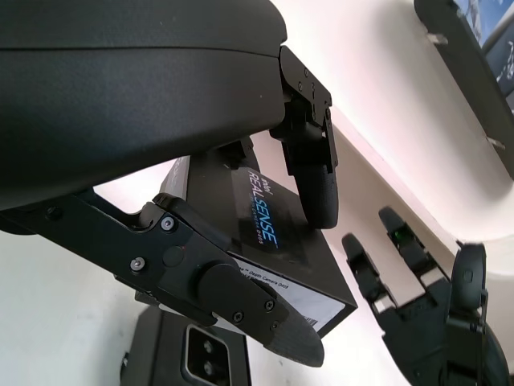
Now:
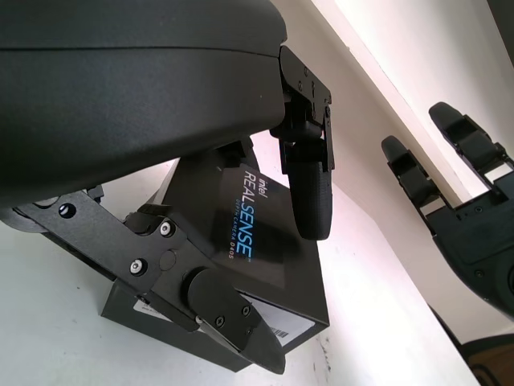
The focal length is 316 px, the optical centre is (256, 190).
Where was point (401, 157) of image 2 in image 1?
[358, 256]
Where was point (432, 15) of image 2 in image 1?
[399, 89]
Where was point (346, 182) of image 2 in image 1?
[337, 236]
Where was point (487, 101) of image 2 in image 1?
[461, 156]
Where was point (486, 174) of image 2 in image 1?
[422, 277]
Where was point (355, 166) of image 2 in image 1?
[344, 221]
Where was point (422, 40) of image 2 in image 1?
[392, 110]
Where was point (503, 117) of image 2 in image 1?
[478, 169]
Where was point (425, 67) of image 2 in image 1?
[399, 131]
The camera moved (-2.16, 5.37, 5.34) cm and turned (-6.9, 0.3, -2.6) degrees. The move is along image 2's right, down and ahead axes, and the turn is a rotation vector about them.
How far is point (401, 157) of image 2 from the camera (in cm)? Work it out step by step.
In image 1: (358, 256)
Lens distortion: small
Corrected for the turn = (358, 256) rotated by (6.9, -0.3, 2.6) degrees = (352, 221)
Disparity in y = 221 - 157 = 64 px
Pixels from centre = 221 - 190 = 31 px
Depth = (focal length · move down - pixels from centre · move ahead) / disparity = (316 · 5.37 - 31 · 5.34) / 64 = (1696.92 - 165.54) / 64 = 1531.38 / 64 = 23.9 cm
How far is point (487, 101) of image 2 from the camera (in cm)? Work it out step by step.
In image 1: (461, 156)
Lens distortion: small
Corrected for the turn = (461, 156) rotated by (6.9, -0.3, 2.6) degrees = (465, 127)
Disparity in y = 127 - 101 = 26 px
Pixels from centre = 127 - 190 = -63 px
Depth = (focal length · move down - pixels from centre · move ahead) / disparity = (316 · 5.37 - (-63) · 5.34) / 26 = (1696.92 - (-336.42)) / 26 = 2033.34 / 26 = 78.2 cm
